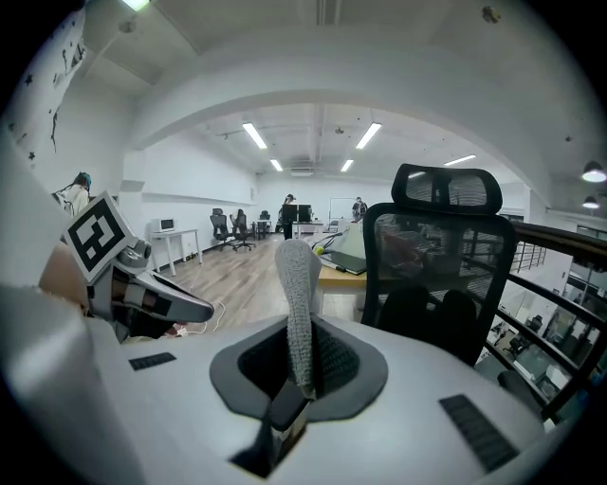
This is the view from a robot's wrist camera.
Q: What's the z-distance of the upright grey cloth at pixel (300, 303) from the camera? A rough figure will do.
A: Approximately 0.1 metres.
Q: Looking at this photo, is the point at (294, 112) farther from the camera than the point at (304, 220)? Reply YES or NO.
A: NO.
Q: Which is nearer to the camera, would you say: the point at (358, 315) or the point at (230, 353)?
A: The point at (230, 353).
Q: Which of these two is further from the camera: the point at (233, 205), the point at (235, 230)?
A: The point at (233, 205).
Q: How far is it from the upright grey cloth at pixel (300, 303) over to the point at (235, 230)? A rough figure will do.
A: Approximately 4.0 metres.
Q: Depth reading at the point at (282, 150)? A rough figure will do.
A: Approximately 3.9 metres.
